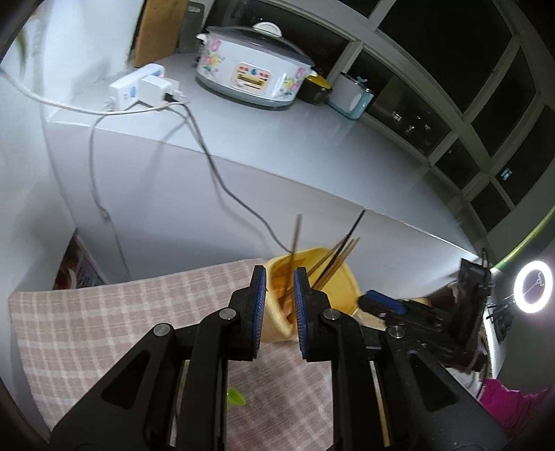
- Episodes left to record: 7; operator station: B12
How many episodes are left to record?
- There are 7 episodes left to record.
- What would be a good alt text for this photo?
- A wrist-camera view of black gripper fingers in front of a yellow utensil holder on a checked cloth, with a kitchen counter behind.
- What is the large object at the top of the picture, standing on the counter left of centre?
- A white cooker with a lid
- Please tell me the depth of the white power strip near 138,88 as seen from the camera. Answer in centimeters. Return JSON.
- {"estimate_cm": 24.0}
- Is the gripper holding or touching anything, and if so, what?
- Possibly the yellow container
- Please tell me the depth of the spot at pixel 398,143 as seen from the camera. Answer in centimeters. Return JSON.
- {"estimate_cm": 92.5}
